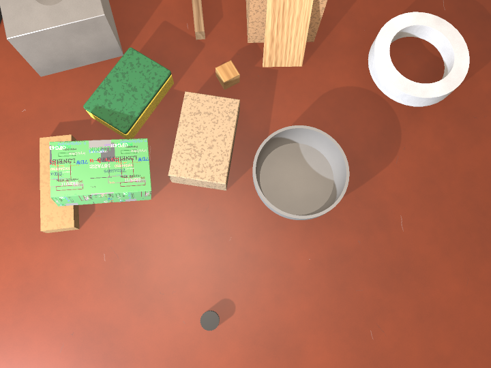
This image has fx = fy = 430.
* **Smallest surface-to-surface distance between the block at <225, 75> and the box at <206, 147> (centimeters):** 2 cm
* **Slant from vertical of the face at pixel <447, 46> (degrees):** 1°
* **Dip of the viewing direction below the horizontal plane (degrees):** 76°
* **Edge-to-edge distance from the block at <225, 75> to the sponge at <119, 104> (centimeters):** 5 cm
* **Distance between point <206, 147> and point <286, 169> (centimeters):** 9 cm
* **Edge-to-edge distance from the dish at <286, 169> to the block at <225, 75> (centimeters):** 9 cm
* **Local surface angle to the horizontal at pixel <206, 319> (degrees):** 0°
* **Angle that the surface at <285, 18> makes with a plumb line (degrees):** 18°
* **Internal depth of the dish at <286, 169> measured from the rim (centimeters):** 3 cm
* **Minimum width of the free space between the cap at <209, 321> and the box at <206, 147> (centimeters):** 13 cm
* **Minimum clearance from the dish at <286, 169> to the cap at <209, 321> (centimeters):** 12 cm
